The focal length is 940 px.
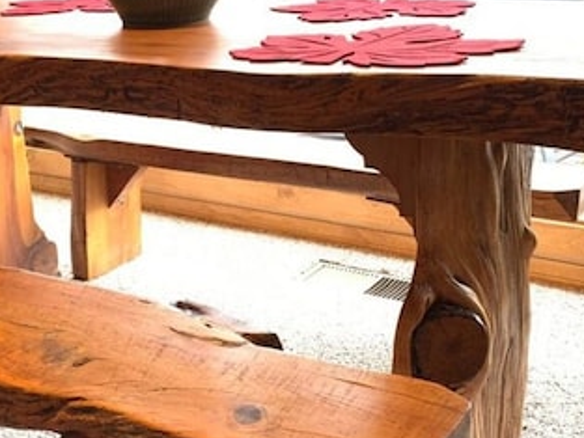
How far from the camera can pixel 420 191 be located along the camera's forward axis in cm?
140

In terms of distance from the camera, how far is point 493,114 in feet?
3.59

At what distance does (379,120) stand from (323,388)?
0.33 meters

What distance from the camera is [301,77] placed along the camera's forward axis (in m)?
1.17

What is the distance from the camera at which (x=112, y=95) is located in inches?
52.2

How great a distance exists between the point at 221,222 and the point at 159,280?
0.52 metres

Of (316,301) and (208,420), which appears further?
(316,301)

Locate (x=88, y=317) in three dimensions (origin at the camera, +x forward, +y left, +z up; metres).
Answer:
(1.24, 0.27, -0.13)

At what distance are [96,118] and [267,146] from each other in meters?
0.68

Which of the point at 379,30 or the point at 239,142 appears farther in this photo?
the point at 239,142

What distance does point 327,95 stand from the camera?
3.81 ft

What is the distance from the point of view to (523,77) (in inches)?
42.5

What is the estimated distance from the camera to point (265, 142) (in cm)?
228

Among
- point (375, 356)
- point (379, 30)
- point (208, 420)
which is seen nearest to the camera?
point (208, 420)

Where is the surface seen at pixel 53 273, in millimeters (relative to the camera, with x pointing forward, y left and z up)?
(2520, 653, -149)

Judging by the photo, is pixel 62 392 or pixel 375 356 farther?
pixel 375 356

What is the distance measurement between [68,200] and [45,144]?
2.76 ft

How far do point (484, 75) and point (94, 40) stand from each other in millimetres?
685

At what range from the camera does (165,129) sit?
2.45m

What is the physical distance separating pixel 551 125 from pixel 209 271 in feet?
5.41

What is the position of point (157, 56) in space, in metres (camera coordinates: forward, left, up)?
(1.33, 0.19, 0.23)

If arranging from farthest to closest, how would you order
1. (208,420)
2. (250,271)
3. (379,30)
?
(250,271), (379,30), (208,420)

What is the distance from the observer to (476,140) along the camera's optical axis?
1.24 metres
